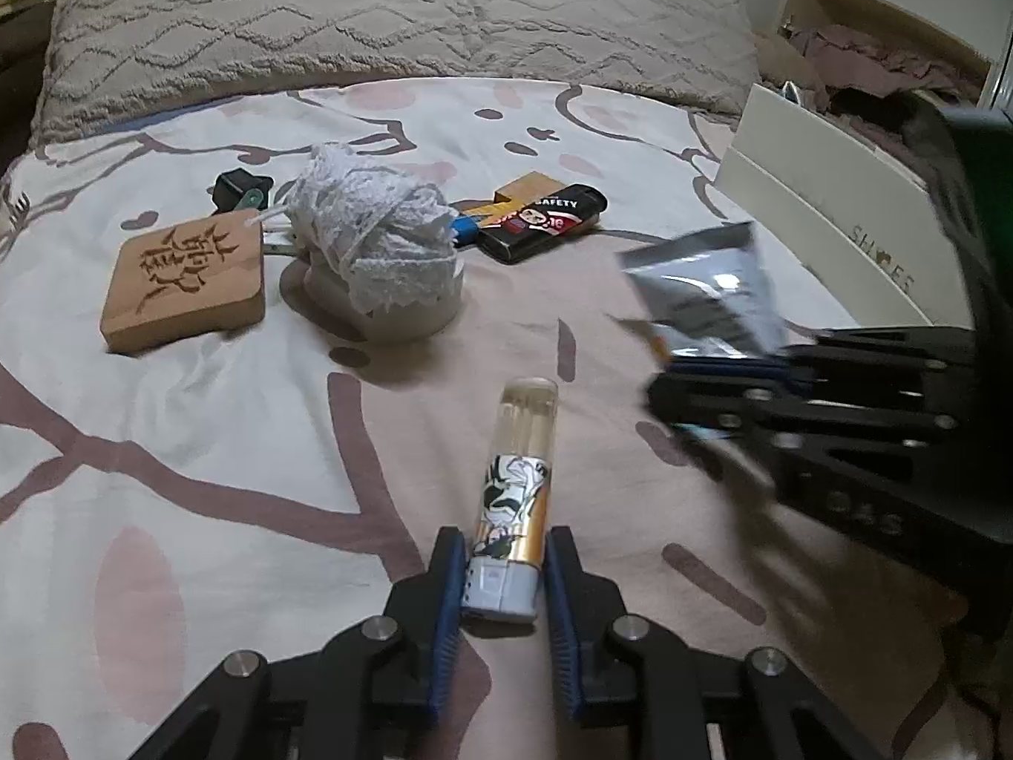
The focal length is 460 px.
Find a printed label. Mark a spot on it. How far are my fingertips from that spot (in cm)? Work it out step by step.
Where the fingertips would meet: at (499, 544), depth ≈ 13.1 cm
Printed label: at (510, 532), depth ≈ 11.3 cm
Ahead = object depth - fingertip depth = 11.3 - 13.1 = -1.8 cm
Right of the fingertips ≈ 0.3 cm
Down from the fingertips ≈ -0.8 cm
Distance = √(ahead² + right² + down²) = √((-1.8)² + 0.3² + (-0.8)²) = 2.0 cm
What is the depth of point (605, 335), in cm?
18.0
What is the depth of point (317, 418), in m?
0.136
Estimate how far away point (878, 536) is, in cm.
7.2
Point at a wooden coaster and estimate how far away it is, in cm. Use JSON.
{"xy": [180, 280], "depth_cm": 14.5}
